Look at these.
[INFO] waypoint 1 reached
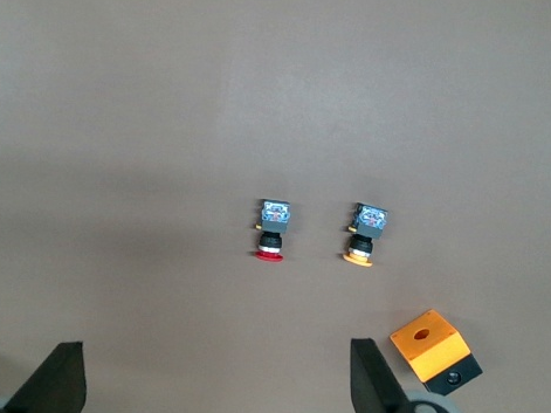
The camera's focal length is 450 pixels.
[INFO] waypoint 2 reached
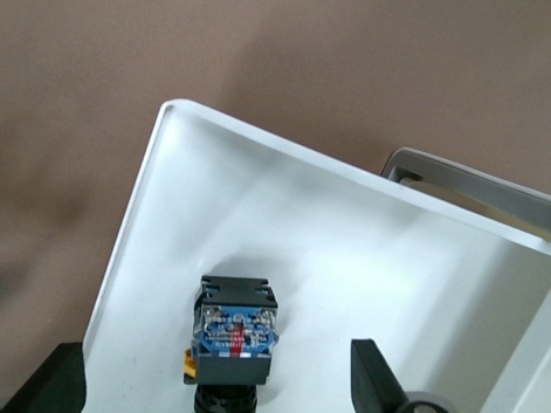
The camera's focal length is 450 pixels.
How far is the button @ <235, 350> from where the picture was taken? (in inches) 7.9 inches
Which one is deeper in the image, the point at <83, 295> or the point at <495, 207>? The point at <83, 295>
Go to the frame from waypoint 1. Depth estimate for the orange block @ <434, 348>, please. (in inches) 22.7 inches
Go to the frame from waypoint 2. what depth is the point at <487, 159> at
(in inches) 12.5 inches
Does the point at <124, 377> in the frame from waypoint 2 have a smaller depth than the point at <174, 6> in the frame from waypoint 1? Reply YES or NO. YES
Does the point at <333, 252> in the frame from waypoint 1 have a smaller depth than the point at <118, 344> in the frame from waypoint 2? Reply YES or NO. NO
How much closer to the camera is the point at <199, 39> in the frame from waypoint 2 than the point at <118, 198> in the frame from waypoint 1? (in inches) 12.9 inches
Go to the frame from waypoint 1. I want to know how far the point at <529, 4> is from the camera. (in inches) 23.2 inches
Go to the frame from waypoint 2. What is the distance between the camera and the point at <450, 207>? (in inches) 6.3 inches
